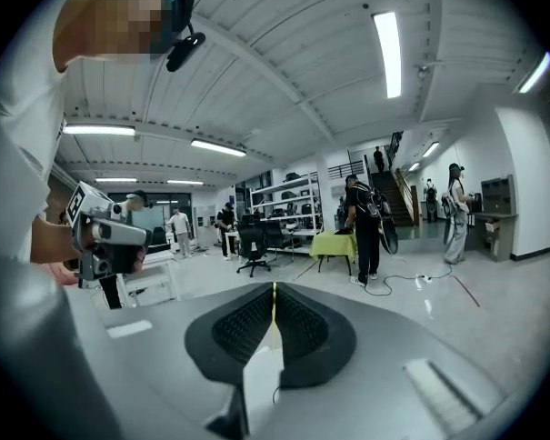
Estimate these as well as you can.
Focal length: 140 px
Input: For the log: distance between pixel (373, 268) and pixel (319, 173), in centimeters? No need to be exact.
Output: Just about 257 cm.
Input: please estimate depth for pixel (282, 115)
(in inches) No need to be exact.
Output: Pixel (282, 115) sits about 89 in away.
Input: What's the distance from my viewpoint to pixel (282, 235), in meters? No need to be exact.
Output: About 2.96 m from the camera.
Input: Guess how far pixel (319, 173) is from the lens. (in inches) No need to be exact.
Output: It's roughly 133 in from the lens.
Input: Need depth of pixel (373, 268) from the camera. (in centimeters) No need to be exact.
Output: 176 cm.
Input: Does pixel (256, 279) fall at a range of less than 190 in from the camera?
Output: yes
